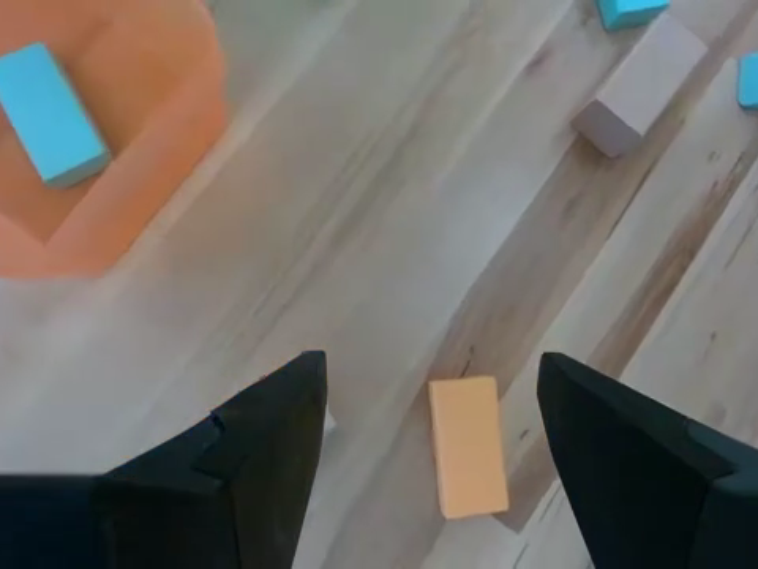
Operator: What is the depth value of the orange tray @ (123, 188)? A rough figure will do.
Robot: 0.20 m
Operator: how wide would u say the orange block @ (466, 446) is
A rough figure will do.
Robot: 0.03 m
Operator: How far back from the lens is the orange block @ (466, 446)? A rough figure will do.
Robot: 0.23 m
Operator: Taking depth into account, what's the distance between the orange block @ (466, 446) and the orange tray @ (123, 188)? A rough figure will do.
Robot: 0.18 m
